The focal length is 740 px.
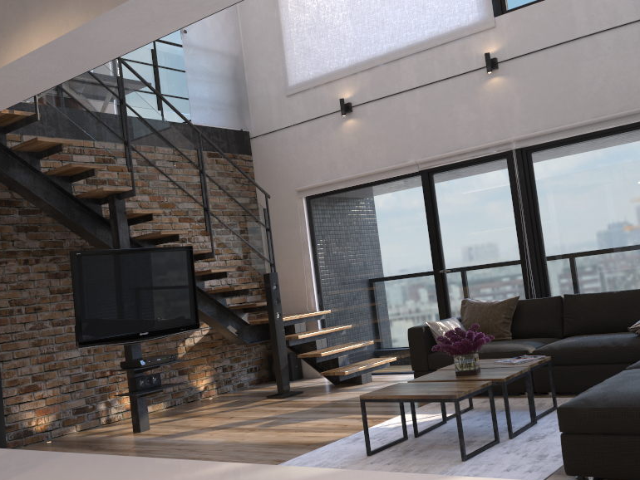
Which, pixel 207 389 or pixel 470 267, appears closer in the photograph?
pixel 470 267

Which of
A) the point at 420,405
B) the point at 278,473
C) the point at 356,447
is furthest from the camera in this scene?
the point at 420,405

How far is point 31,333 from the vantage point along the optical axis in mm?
6430

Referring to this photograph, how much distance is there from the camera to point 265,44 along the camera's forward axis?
340 inches

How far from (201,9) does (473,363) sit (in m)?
2.61

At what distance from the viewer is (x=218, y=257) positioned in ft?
26.9

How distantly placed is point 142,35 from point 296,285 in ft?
17.5

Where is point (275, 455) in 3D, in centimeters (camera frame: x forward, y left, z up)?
(461, 28, -134)

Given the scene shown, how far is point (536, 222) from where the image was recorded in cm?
668

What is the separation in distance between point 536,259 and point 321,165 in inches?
105

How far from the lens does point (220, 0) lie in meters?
3.05

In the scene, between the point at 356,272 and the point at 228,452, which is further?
the point at 356,272

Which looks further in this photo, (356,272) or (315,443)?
(356,272)

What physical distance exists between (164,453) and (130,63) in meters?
4.30

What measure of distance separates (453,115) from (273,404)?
10.6ft

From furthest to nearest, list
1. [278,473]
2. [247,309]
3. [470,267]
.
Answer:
1. [247,309]
2. [470,267]
3. [278,473]

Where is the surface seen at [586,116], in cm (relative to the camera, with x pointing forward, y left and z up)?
(630, -232, 107)

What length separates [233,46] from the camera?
876 cm

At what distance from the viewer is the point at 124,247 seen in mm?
6298

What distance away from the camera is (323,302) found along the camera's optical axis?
8290 millimetres

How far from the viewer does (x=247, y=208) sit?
7264 mm

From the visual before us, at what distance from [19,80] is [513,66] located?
4470 mm

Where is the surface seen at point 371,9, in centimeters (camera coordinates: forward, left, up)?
(768, -53, 240)
